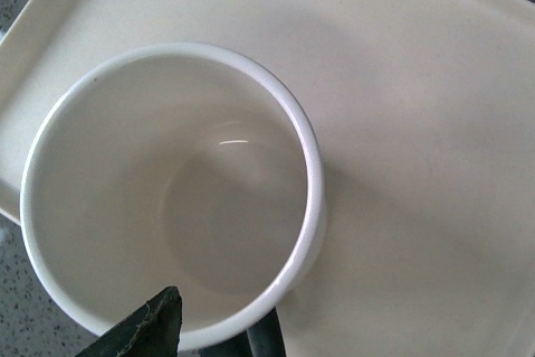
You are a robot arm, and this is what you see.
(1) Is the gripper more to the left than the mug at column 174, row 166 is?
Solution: No
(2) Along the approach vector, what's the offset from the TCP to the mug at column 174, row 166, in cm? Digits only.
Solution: 12.0
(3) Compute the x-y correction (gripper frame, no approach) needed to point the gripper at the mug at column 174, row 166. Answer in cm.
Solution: 8.4 to the left / 2.4 down
